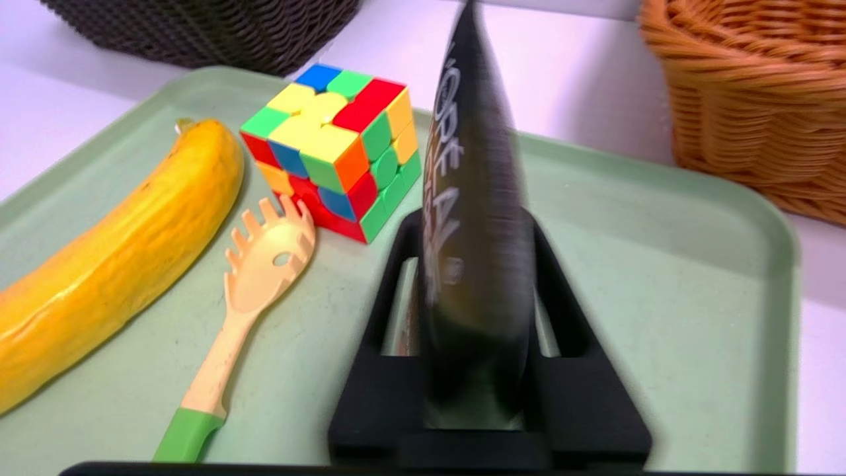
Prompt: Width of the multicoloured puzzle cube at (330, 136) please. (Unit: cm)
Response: 7.6 cm or so.

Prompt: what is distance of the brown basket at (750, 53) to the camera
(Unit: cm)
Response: Maybe 13.2 cm.

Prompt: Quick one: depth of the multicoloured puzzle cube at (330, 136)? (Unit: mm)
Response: Close to 175 mm.

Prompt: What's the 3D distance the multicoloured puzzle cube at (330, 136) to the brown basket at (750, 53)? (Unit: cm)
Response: ~14.7 cm

